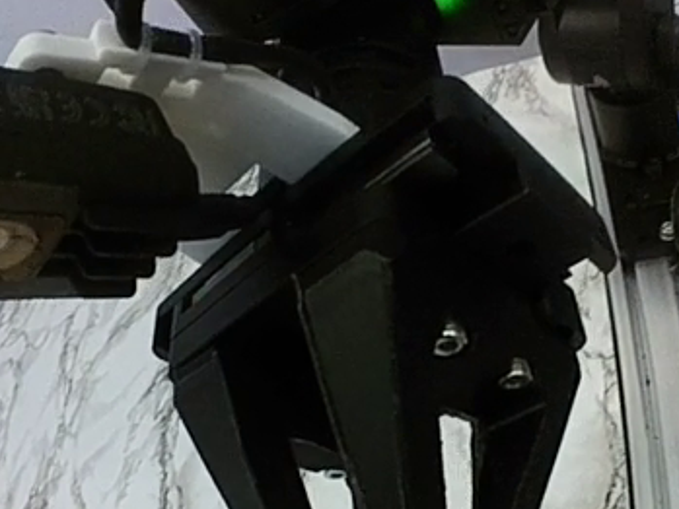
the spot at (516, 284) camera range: 132 millimeters
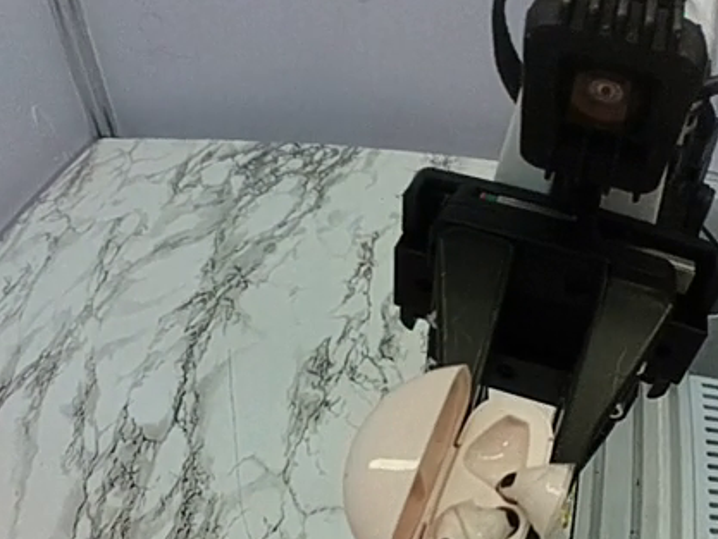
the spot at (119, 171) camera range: 738 millimeters
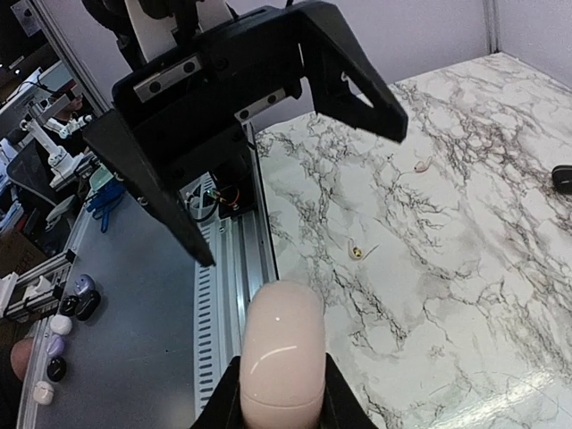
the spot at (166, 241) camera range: 540 millimeters
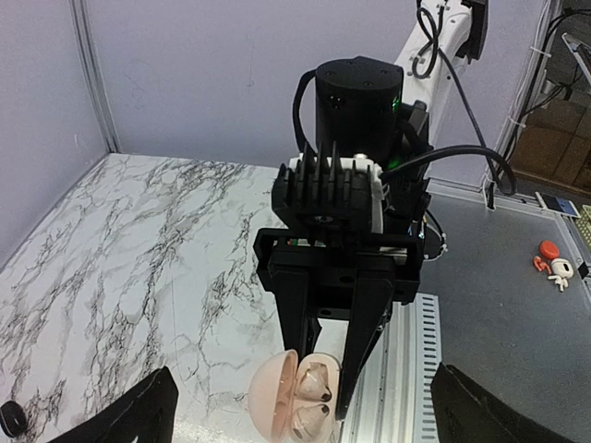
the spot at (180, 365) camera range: 366 millimeters
